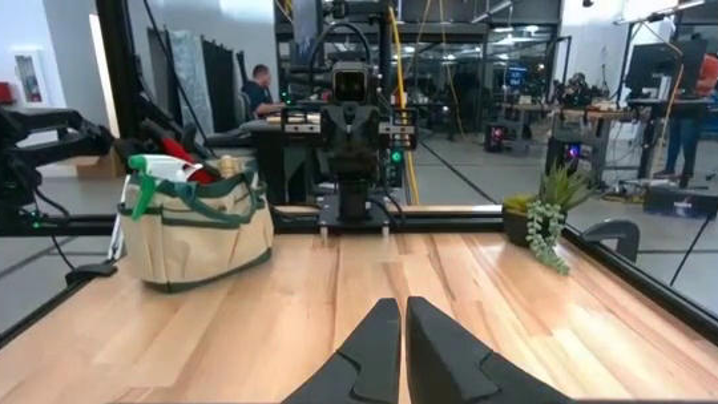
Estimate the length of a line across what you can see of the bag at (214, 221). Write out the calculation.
True size ≈ 17.8 cm
Opposite edges: (125, 240), (267, 210)
Size in pixels = √((267 - 125)² + (240 - 210)²) = 145 px
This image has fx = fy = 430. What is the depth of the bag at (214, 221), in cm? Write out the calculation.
Distance = focal length × true size / size in pixels = 430 × 17.8 / 145 = 52.8 cm
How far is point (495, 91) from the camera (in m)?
6.15
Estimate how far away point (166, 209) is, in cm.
50.0
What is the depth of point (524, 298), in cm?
53.1
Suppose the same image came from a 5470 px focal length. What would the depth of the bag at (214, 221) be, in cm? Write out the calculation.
Distance = focal length × true size / size in pixels = 5470 × 17.8 / 145 = 671.5 cm
